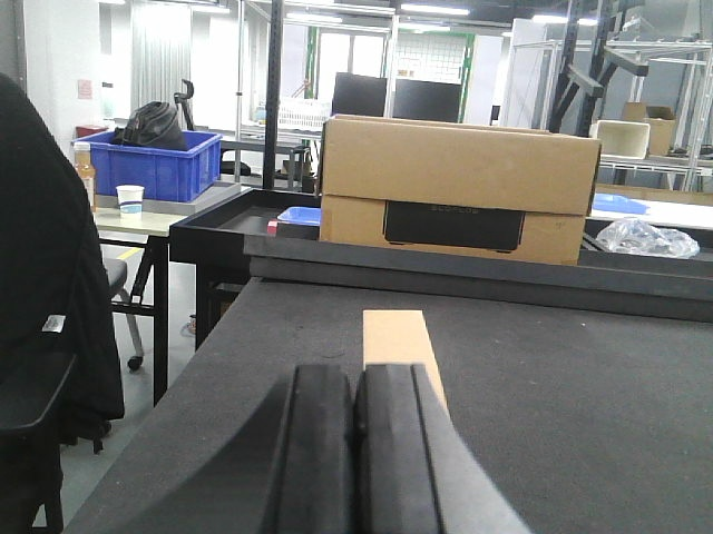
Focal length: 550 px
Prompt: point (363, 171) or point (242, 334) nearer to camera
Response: The nearer one is point (242, 334).

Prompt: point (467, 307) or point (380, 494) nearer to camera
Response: The nearer one is point (380, 494).

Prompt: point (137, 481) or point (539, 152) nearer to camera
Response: The nearer one is point (137, 481).

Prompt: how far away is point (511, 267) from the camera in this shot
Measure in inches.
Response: I'd say 36.8 inches.

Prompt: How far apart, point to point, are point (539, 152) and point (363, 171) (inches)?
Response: They're about 11.8 inches apart.

